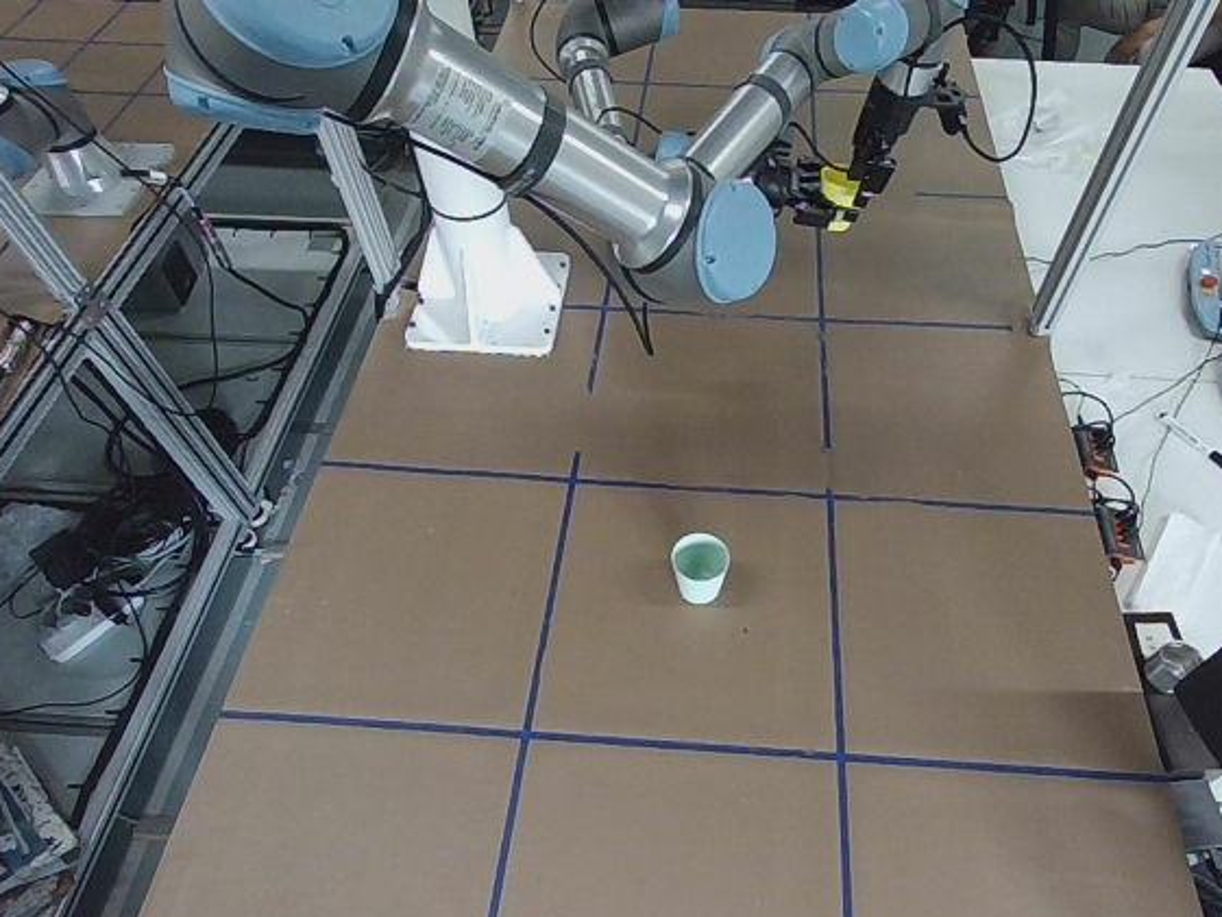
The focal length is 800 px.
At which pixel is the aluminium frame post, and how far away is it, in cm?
(1181, 35), 101.4 cm
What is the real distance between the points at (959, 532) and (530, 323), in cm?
81.5
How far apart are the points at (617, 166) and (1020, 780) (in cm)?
84.2
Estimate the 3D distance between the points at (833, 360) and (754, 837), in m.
0.810
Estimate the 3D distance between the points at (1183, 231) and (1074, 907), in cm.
153.3
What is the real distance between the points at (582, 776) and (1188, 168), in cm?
200.9
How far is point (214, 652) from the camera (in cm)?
201.4
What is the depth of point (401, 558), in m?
1.176
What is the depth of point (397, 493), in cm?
124.2
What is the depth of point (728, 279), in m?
0.795
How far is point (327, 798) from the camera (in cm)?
97.8
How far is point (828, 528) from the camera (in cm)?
120.8
